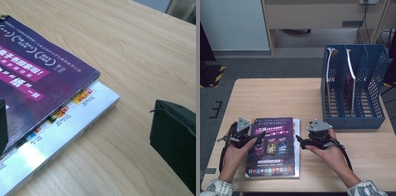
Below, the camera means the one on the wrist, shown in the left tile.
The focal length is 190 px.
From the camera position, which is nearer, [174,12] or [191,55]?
[191,55]

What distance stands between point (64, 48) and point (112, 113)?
0.428 ft

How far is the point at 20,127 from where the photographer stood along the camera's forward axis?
15.2 cm

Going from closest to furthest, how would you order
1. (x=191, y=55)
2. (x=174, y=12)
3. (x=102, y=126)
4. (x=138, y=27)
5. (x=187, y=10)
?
(x=102, y=126), (x=191, y=55), (x=138, y=27), (x=174, y=12), (x=187, y=10)

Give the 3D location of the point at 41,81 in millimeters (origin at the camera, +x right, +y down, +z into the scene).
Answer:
(-60, -17, 193)

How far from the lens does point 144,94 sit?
24.6cm

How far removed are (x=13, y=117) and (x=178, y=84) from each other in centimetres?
21.5

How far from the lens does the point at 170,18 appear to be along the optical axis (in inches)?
16.35

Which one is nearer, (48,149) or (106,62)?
(48,149)

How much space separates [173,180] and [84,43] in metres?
0.218

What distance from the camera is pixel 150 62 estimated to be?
295mm

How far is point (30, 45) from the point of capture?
22.7cm

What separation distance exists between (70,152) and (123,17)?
30.5 centimetres

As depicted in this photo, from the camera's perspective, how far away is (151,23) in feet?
1.256

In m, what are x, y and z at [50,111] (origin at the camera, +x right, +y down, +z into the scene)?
(-0.043, 0.012, 0.170)

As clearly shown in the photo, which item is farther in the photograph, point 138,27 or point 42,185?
point 138,27

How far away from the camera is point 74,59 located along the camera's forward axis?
0.740 ft

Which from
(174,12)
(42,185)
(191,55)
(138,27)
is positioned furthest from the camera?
(174,12)

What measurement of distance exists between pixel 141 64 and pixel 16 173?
22.2 cm

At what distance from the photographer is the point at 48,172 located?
0.513 ft

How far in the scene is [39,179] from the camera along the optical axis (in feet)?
0.497

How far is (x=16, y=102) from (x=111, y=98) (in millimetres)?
97

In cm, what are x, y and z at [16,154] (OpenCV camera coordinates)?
(-6.5, 4.6, 14.3)
